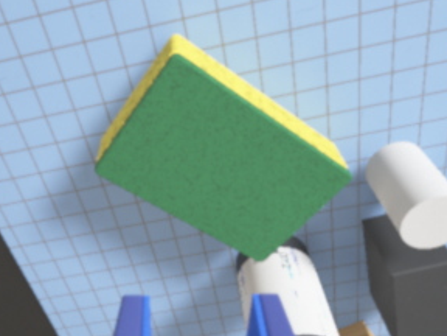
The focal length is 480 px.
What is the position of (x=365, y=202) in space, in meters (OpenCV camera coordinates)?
(0.088, 0.022, 0.310)

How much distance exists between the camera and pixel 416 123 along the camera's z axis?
28.3cm

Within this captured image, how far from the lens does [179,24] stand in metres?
0.239

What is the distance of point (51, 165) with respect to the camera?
27.3 cm

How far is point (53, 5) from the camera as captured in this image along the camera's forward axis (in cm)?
22.8

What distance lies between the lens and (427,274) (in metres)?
0.275

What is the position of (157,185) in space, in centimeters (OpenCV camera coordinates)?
(-3.5, 0.9, 24.7)

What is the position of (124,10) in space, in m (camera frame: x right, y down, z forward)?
(-0.048, -0.075, 0.233)

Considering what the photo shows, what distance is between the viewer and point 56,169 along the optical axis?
0.899ft

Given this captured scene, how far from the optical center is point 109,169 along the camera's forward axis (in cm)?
23.8

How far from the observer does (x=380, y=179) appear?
27.6 cm

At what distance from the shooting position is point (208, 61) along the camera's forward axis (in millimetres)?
239
